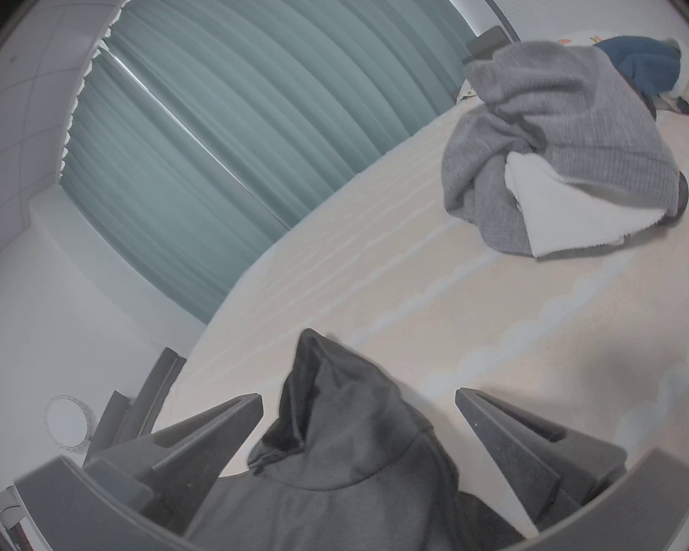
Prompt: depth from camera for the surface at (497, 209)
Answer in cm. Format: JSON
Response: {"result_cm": 14.4}

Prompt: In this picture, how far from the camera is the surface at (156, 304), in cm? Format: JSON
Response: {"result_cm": 179.1}

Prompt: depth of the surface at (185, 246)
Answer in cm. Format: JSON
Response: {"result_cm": 156.1}

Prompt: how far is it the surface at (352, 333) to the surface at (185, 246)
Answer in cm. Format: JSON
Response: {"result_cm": 193.5}

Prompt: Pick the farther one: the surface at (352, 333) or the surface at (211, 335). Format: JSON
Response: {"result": "surface at (211, 335)"}

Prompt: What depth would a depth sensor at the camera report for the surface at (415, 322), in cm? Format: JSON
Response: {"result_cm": 16.6}

